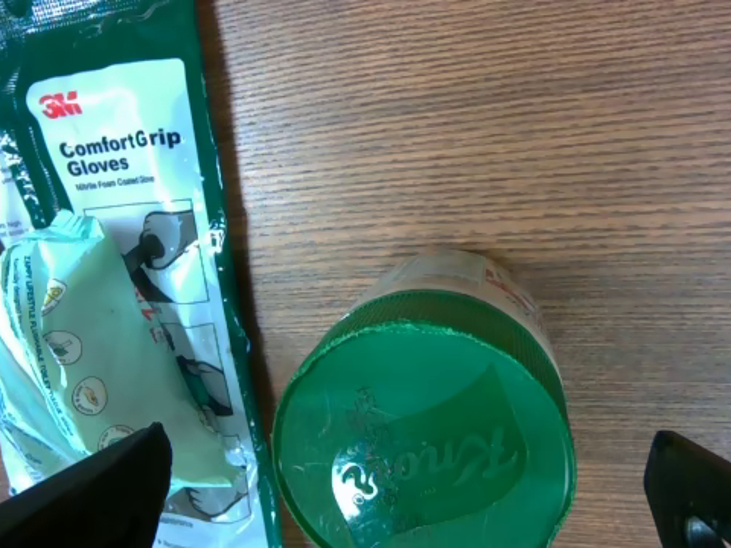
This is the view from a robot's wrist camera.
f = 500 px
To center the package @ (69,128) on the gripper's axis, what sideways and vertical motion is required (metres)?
left by 0.124 metres, then up by 0.045 metres
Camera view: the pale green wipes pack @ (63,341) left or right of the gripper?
left
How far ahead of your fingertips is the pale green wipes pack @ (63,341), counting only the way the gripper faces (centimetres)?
6.5 centimetres
